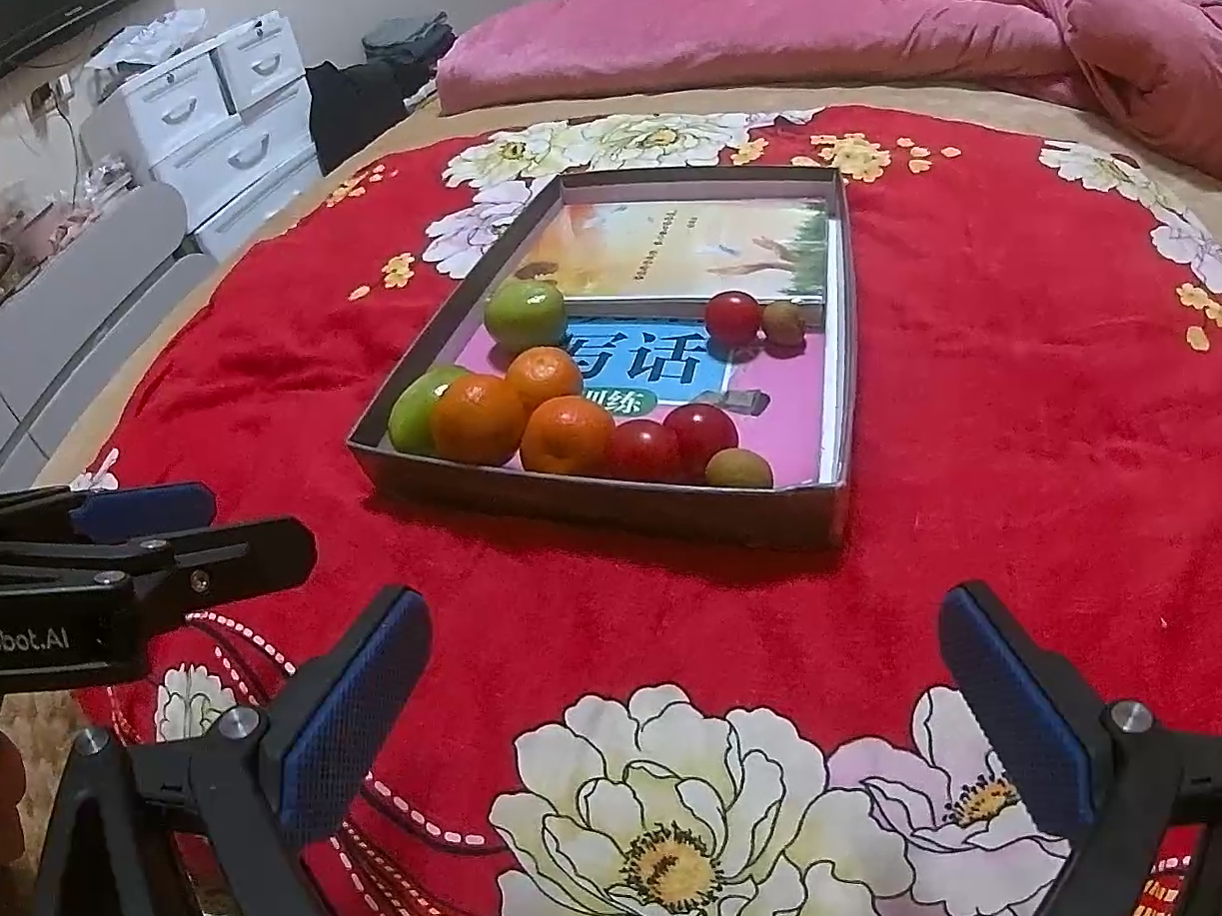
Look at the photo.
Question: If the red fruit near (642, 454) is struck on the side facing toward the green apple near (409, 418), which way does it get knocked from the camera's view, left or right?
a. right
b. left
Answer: a

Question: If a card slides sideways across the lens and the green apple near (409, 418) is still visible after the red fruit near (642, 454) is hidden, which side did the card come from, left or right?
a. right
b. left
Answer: a

